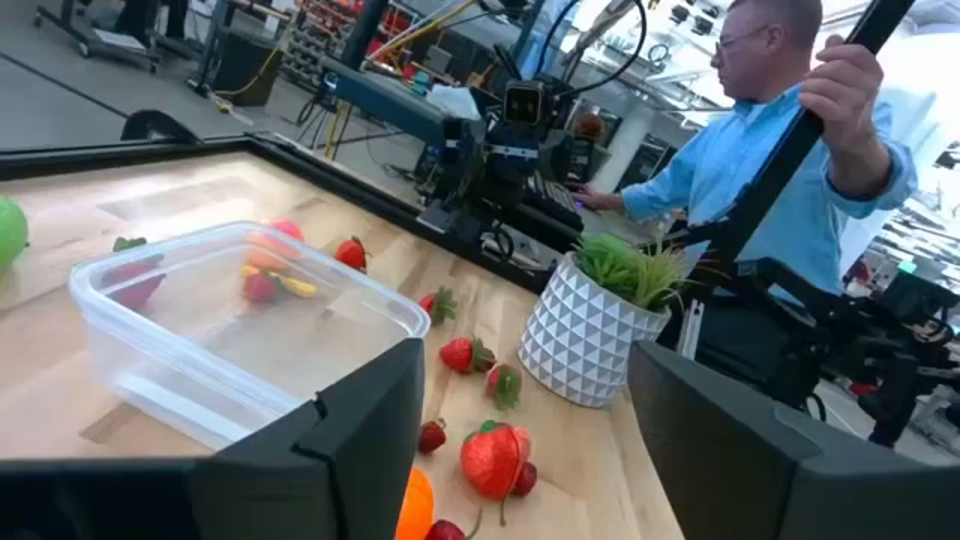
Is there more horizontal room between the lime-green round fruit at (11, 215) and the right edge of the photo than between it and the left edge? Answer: Yes.
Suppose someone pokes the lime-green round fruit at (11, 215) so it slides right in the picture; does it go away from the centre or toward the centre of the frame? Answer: Toward the centre.
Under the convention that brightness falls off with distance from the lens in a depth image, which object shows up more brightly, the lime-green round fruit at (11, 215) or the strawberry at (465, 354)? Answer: The lime-green round fruit.
